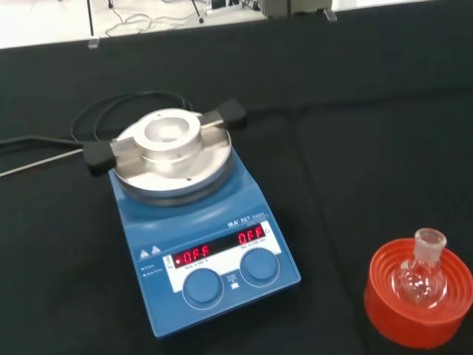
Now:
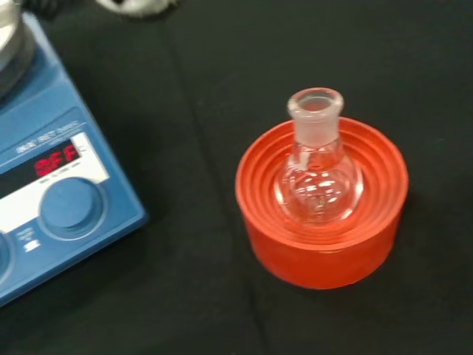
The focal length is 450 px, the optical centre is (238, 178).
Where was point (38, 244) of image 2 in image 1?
[238, 285]
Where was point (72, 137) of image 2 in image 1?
[261, 223]
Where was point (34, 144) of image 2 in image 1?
[238, 223]
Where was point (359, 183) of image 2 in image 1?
[445, 288]
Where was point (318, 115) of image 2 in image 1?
[431, 245]
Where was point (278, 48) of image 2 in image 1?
[382, 180]
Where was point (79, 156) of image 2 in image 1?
[264, 235]
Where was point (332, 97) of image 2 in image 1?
[441, 238]
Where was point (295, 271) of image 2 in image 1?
[398, 333]
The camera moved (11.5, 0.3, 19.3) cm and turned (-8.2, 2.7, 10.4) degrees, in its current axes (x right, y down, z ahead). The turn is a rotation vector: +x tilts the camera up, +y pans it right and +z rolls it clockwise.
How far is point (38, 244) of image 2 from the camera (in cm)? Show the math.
In image 1: (238, 285)
Lens distortion: small
Without the rotation = (238, 285) rotated by (8.2, -2.7, -10.4) degrees = (230, 219)
Disparity in x = 230 - 38 = 192 px
Pixels from centre = 230 - 238 = -8 px
Depth = (focal length * move right - pixels from centre * move ahead) / disparity = (450 * 11.5 - (-8) * 19.3) / 192 = (5175 - (-154.4)) / 192 = 5329.4 / 192 = 27.8 cm
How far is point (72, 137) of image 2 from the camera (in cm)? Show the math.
In image 1: (261, 223)
Lens distortion: small
Without the rotation = (261, 223) rotated by (8.2, -2.7, -10.4) degrees = (242, 156)
Disparity in x = 242 - 72 = 170 px
Pixels from centre = 242 - 238 = 4 px
Depth = (focal length * move right - pixels from centre * move ahead) / disparity = (450 * 11.5 - 4 * 19.3) / 170 = (5175 - 77.2) / 170 = 5097.8 / 170 = 30.0 cm
